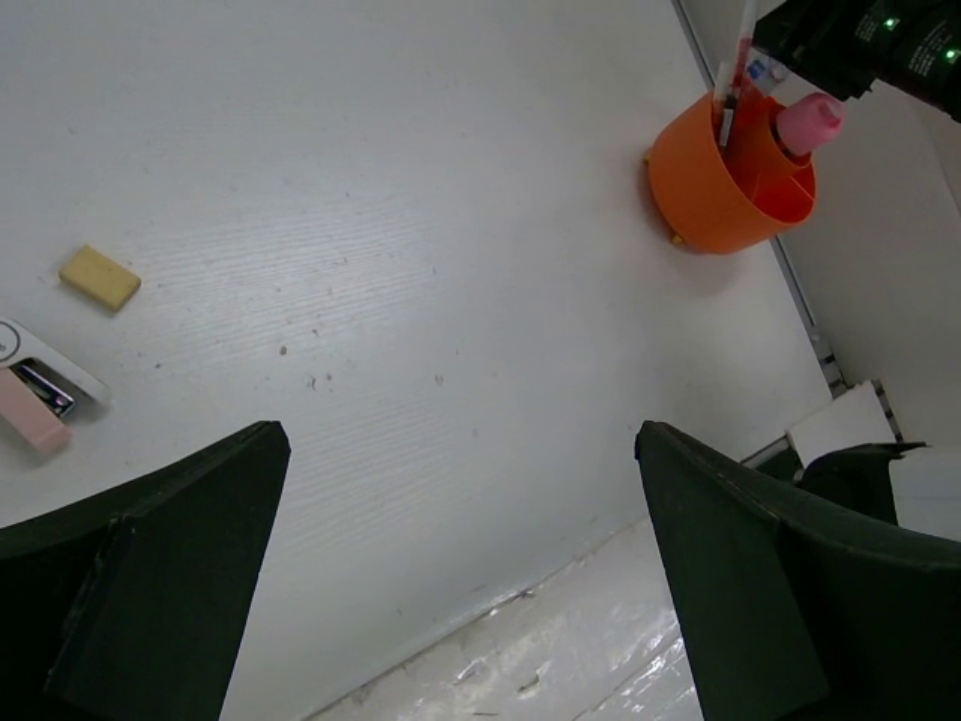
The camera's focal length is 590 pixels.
The tiny tan eraser cube is located 27.4 centimeters from the end effector's fingertips.
